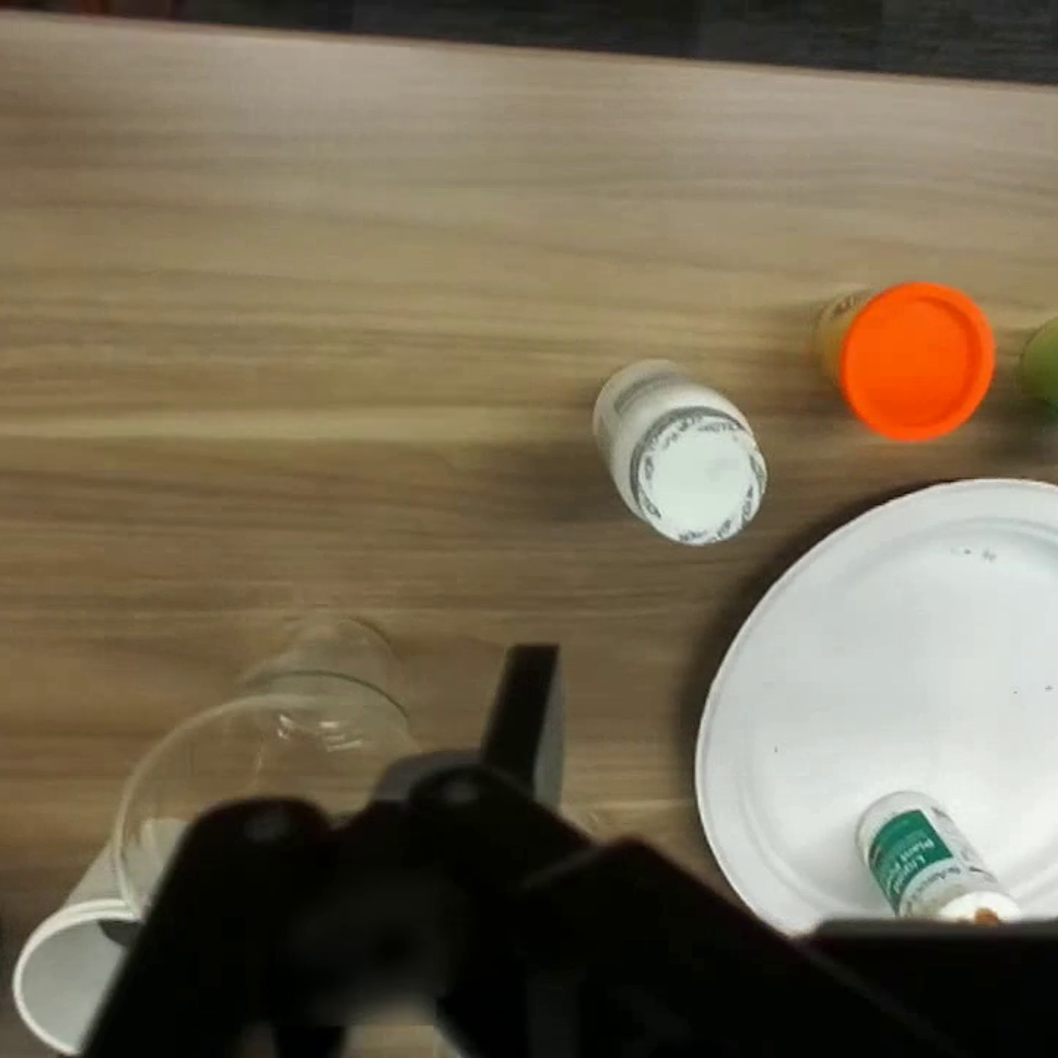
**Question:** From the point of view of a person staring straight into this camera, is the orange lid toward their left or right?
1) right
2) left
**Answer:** 2

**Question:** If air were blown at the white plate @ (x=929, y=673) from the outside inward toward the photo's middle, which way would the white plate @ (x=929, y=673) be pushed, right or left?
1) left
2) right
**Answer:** 1

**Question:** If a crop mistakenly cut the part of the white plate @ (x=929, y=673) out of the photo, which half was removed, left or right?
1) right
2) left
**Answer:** 1

